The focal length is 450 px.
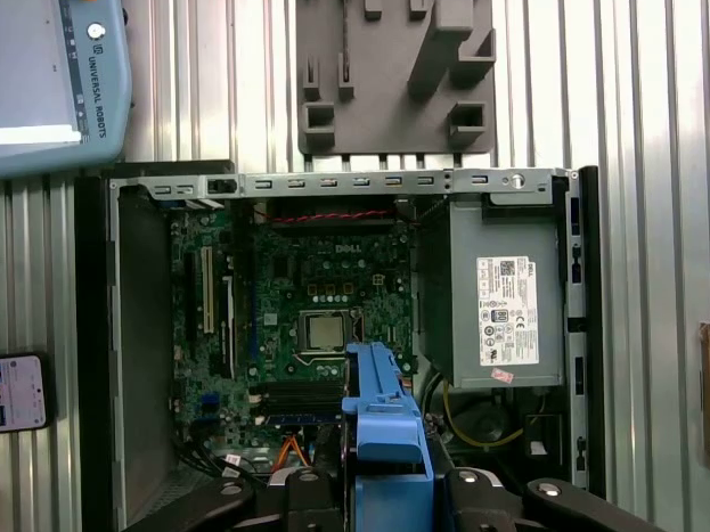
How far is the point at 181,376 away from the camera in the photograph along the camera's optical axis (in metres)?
0.452

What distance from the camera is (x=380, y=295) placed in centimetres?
46.1

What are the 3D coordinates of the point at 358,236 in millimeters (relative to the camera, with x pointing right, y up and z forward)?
(3, 30, 461)

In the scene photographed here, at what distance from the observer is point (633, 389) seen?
1.594 ft

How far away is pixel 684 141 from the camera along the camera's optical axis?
0.490 metres

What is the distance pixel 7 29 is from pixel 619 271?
2.205ft

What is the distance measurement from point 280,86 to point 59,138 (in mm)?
225

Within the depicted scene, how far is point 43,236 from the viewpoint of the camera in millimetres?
468

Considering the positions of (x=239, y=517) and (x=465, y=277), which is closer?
(x=239, y=517)

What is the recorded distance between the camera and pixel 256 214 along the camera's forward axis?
439 mm

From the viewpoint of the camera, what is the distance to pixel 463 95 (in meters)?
0.477

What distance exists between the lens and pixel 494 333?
0.323 metres

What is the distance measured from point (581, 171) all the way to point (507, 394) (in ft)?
0.839

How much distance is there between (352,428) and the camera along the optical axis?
14.8 centimetres

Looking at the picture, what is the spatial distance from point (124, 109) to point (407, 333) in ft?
1.167

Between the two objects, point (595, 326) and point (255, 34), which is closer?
point (595, 326)

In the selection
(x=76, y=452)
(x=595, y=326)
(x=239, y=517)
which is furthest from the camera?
(x=76, y=452)

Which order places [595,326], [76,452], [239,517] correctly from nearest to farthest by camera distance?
[239,517], [595,326], [76,452]

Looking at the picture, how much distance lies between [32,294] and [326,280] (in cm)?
31.1

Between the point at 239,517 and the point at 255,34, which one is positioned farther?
the point at 255,34

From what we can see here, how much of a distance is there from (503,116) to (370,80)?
0.146m

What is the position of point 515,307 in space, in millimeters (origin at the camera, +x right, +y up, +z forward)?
(115, -29, 323)

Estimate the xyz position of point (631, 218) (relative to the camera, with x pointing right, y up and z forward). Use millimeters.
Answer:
(299, 52, 487)
